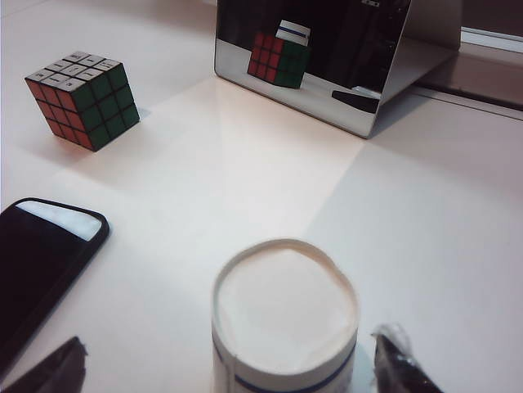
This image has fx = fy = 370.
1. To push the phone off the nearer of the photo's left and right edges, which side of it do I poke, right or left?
right
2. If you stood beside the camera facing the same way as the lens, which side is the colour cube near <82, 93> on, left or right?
left
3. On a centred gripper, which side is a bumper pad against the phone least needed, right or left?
right
